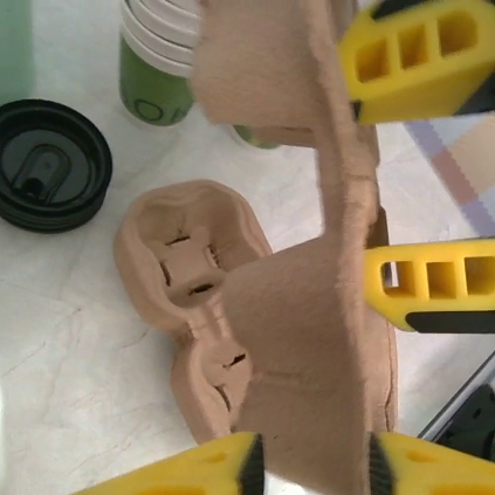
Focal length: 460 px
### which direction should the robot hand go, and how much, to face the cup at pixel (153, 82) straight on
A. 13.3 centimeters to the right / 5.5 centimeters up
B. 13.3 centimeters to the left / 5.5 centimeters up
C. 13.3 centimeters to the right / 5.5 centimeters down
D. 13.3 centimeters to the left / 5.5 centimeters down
B.

